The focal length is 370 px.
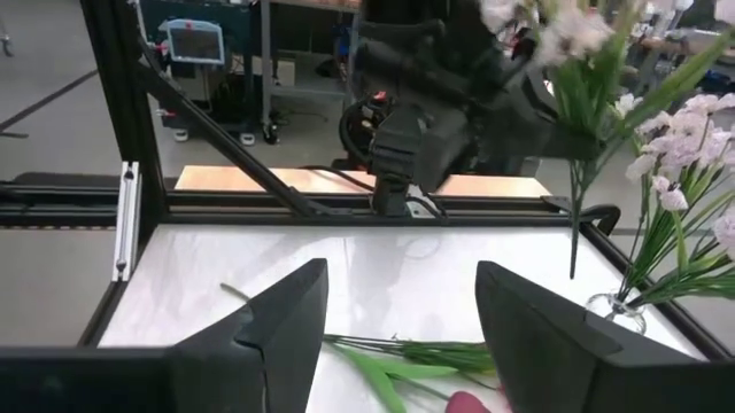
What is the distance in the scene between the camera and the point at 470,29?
0.258 meters

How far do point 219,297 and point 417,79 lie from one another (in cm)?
33.8

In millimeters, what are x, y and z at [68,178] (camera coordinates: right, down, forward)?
(-1603, -160, 1963)

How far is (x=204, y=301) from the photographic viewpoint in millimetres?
437

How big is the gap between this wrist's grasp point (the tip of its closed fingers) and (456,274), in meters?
0.448

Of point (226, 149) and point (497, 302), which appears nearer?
point (497, 302)

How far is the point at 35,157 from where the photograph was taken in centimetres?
210.3

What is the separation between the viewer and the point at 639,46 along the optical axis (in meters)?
2.937

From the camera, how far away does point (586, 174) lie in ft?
0.914

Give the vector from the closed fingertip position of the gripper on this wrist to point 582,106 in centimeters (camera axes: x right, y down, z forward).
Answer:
(13.4, -8.8, 14.1)

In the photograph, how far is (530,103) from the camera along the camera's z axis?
259mm

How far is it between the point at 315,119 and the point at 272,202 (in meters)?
2.547

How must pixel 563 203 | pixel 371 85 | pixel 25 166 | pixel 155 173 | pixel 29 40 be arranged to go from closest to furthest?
1. pixel 371 85
2. pixel 155 173
3. pixel 563 203
4. pixel 25 166
5. pixel 29 40

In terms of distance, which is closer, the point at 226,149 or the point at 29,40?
the point at 226,149

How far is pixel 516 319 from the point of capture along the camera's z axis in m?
0.082

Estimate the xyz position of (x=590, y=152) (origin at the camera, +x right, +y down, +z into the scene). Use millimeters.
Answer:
(155, -40, 259)

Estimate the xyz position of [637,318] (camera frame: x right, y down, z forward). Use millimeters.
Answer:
(291, 119, 399)

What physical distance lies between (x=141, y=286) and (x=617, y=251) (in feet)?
2.307

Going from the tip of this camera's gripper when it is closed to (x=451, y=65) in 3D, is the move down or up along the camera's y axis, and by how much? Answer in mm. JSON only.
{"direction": "up", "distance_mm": 122}

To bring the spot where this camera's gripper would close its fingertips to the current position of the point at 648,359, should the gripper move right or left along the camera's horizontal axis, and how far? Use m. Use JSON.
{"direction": "right", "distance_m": 0.032}

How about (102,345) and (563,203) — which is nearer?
(102,345)

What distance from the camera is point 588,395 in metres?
0.061

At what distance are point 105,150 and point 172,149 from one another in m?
0.376

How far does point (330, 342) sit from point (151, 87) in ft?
1.186

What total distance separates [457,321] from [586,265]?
0.277 metres

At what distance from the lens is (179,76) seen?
91.96 inches

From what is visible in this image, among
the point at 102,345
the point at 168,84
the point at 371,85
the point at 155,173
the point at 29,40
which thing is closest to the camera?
the point at 371,85
